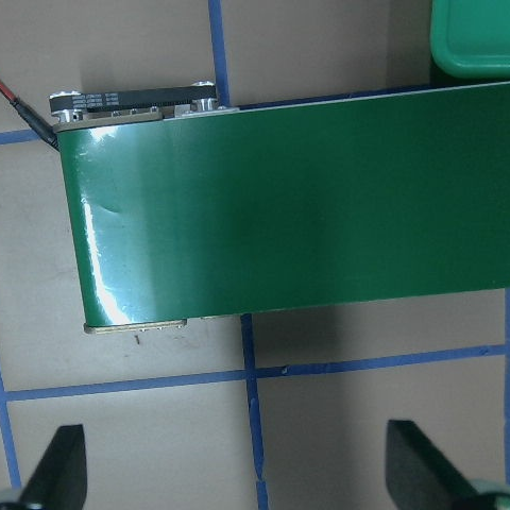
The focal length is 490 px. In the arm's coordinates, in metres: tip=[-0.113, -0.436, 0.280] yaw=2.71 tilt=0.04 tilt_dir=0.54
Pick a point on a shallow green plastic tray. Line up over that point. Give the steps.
Shallow green plastic tray: at (479, 36)
Where the gripper would land: (217, 292)
Offset right in the picture ~ 0.220 m
Offset up in the picture ~ 0.196 m
Picture right, in the arm's axes = (cos(yaw), sin(yaw)) = (cos(2.71), sin(2.71)) = (-0.908, 0.418)
Picture up, in the arm's axes = (-sin(yaw), cos(yaw)) = (-0.418, -0.908)
Move = offset right * picture right + offset up * picture up = 0.220 * (-0.908, 0.418) + 0.196 * (-0.418, -0.908) = (-0.282, -0.086) m
New position = tip + move = (-0.113, -0.436) + (-0.282, -0.086) = (-0.395, -0.522) m
Length of the move = sqrt((-0.282)**2 + (-0.086)**2) = 0.295 m
Lined up before moving (within 0.02 m)? 0.295 >= 0.02, so no
